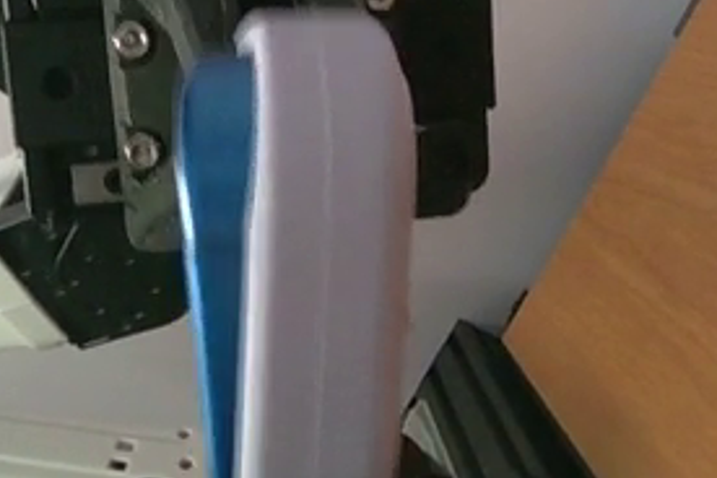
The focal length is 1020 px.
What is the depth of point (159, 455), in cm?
44.6
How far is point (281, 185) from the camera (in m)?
0.074
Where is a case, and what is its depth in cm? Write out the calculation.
Location: (333, 229)
Edges: (201, 403), (398, 403)
Size in pixels = 398 - 201 = 197 px
True size ≈ 1.5 cm
Distance = focal length × true size / size in pixels = 1020 × 1.5 / 197 = 7.8 cm
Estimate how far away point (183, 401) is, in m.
0.758
